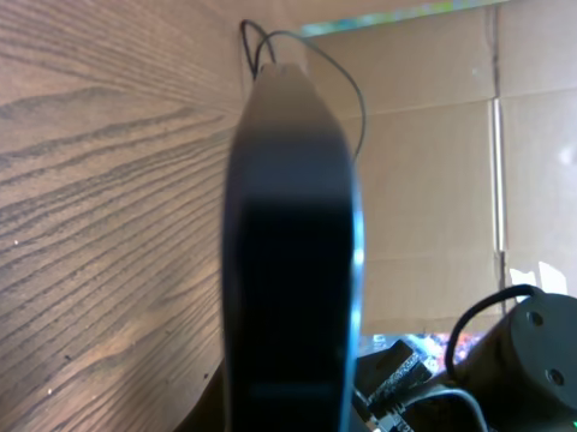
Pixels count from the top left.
* **the surface at (41, 390) camera depth:** 7 cm.
* **the surface at (178, 269) depth estimate:** 25 cm.
* **depth reading for the surface at (131, 175):** 21 cm.
